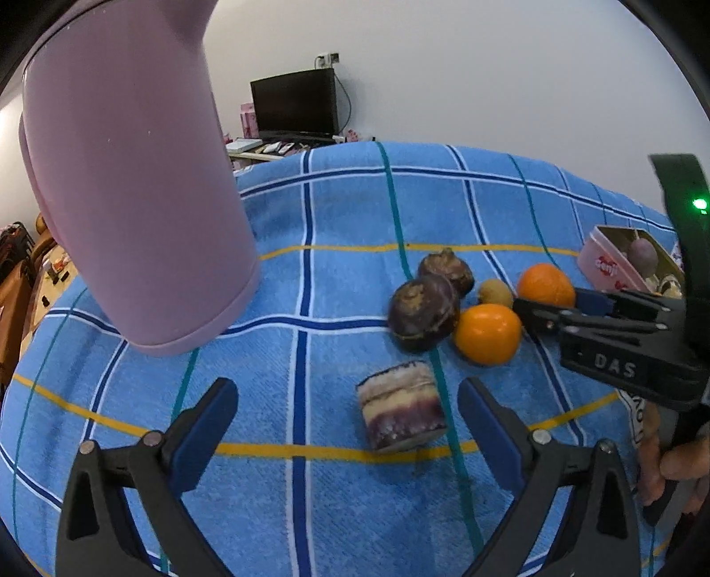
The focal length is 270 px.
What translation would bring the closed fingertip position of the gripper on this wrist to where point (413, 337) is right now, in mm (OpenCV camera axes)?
(35, -17, 8)

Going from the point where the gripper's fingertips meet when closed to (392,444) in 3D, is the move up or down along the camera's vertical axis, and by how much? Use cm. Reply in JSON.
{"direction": "down", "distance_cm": 2.1}

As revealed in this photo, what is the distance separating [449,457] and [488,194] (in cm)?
24.0

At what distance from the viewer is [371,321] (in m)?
0.166

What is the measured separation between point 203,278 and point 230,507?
0.126m

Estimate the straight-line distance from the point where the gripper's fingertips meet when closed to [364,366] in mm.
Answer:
17

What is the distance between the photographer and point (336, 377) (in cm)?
14.0

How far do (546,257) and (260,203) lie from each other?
286 mm

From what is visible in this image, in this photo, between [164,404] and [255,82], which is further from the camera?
[255,82]

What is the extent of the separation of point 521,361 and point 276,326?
15.7 centimetres

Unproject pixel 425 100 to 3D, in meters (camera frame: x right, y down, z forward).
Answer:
(0.400, -1.044, 1.064)

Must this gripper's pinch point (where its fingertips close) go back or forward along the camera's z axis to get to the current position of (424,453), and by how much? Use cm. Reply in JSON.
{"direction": "back", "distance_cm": 2.0}

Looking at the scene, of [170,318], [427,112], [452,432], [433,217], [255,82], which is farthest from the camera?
[255,82]

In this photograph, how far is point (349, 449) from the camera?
0.363 feet

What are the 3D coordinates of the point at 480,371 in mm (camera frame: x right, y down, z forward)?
(77, 39, 141)

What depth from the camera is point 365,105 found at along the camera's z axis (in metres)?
1.276

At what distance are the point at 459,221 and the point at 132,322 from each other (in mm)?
272

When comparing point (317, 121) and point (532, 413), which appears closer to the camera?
point (532, 413)

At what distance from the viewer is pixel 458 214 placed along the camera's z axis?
22.8cm

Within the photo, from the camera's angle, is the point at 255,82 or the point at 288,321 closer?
the point at 288,321

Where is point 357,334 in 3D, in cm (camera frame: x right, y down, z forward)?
(0.6, 1.8, 16.0)

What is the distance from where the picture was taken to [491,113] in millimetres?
908

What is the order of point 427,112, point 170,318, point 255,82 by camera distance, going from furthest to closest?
point 255,82
point 427,112
point 170,318

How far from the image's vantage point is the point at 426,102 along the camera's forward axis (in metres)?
1.068

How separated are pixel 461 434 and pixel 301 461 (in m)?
0.078

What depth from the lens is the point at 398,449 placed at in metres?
0.104

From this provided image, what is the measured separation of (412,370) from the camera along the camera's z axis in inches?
4.34
